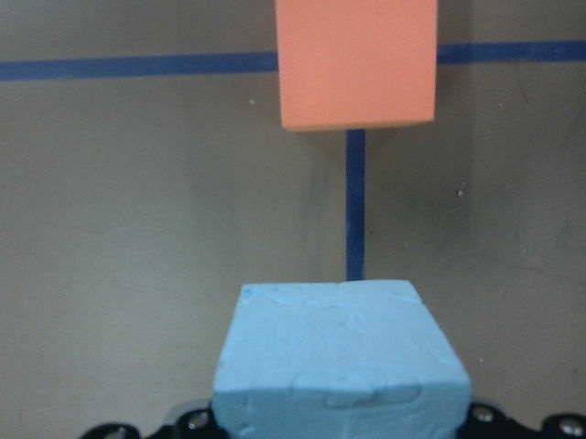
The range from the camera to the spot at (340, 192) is 24 centimetres.
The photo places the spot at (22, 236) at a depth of 25 centimetres.
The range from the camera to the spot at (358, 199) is 24 centimetres.
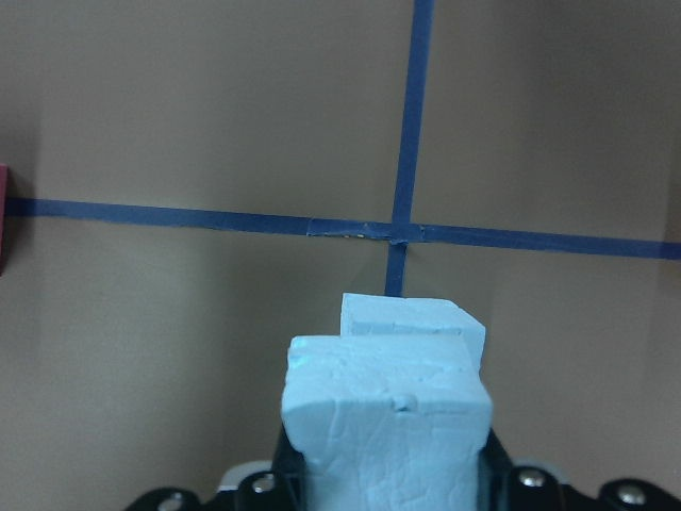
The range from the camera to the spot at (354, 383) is 13 centimetres.
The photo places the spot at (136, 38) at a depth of 25 centimetres.
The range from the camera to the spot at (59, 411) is 27 centimetres.
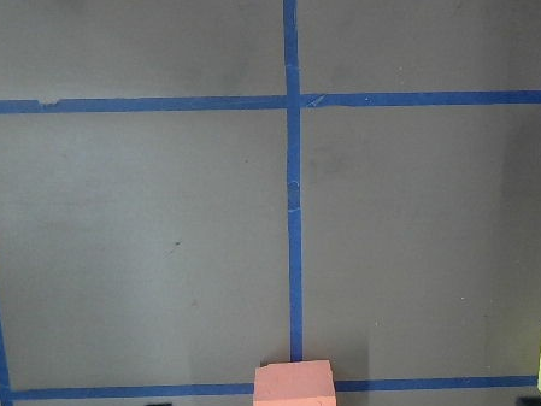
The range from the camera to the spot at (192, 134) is 43 centimetres.
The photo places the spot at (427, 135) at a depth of 43 centimetres.
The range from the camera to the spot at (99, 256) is 45 centimetres.
